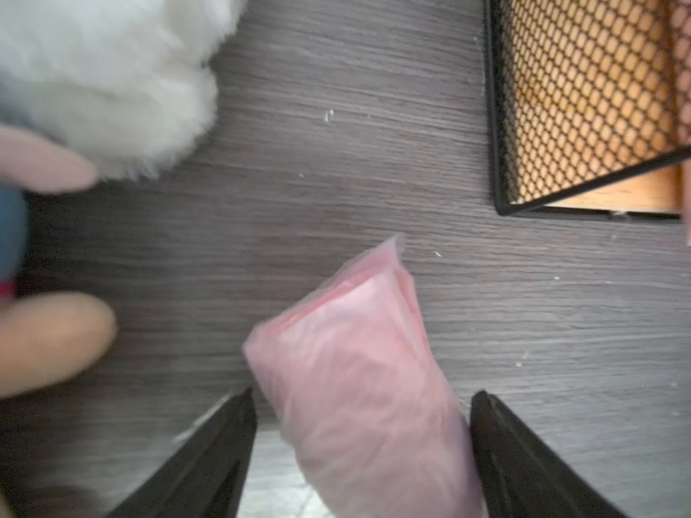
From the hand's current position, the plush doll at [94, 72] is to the left.
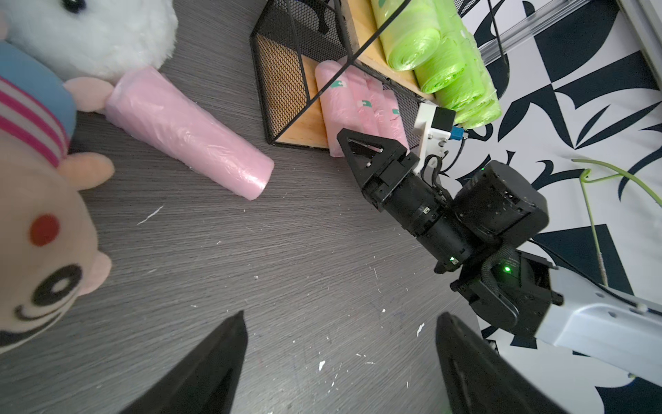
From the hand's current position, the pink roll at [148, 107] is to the left.
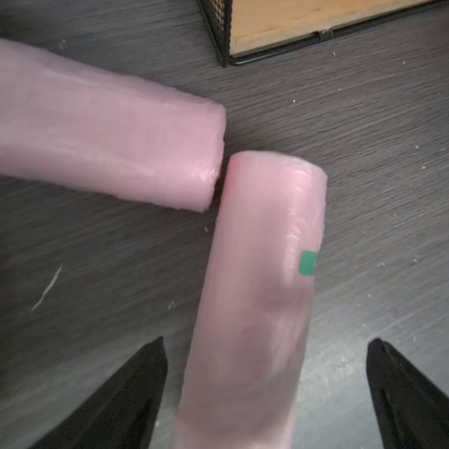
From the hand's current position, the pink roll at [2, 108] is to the left.
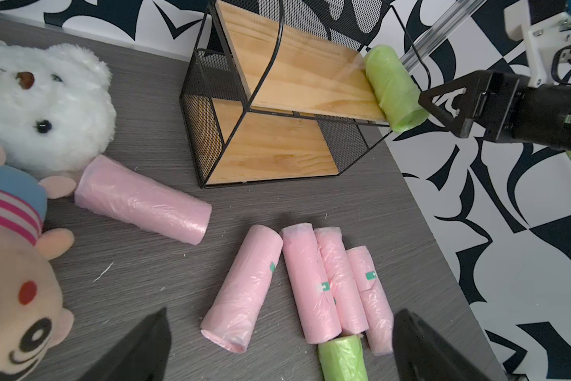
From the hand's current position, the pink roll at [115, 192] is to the left.
